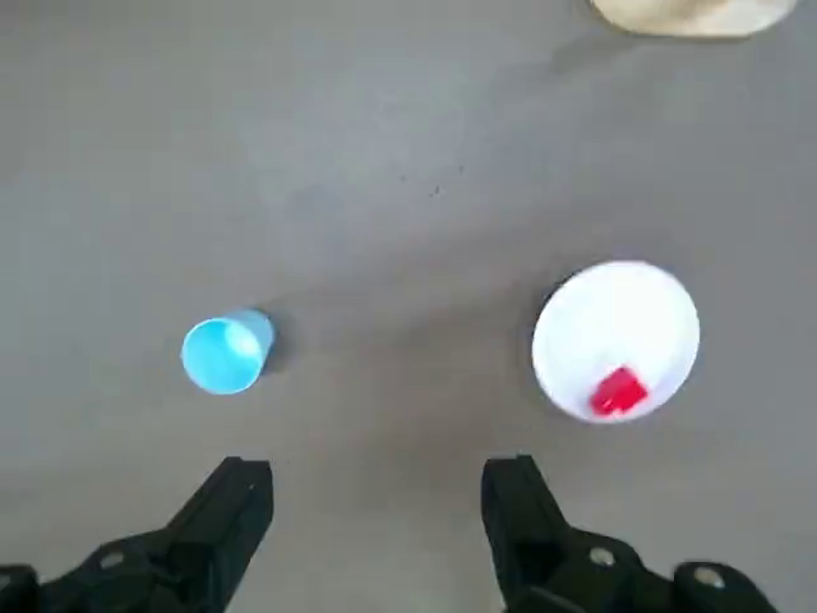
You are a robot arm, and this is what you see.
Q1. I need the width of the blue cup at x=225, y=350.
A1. The estimated width of the blue cup at x=225, y=350 is 89 mm.

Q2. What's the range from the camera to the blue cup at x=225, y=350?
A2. Relative to the camera, the blue cup at x=225, y=350 sits at a depth of 521 mm.

